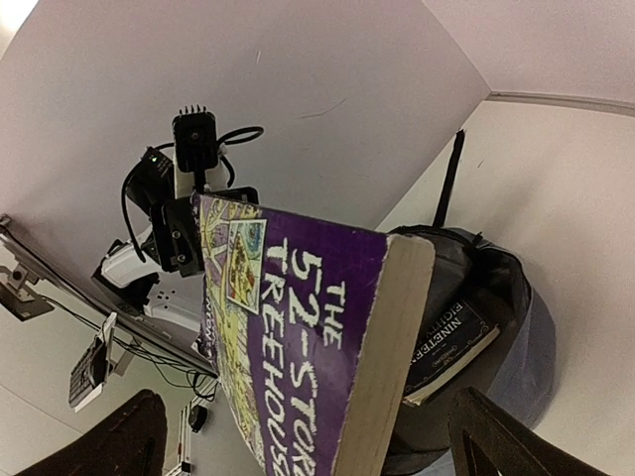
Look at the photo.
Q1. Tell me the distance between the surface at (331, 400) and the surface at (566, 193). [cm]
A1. 52.3 cm.

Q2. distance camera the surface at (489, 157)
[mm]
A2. 615 mm.

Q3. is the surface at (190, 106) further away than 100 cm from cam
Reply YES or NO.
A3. NO.

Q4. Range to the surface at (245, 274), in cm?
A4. 14.7 cm.

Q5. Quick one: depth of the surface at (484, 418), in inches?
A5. 2.9 in.

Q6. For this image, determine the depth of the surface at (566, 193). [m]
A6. 0.422 m.

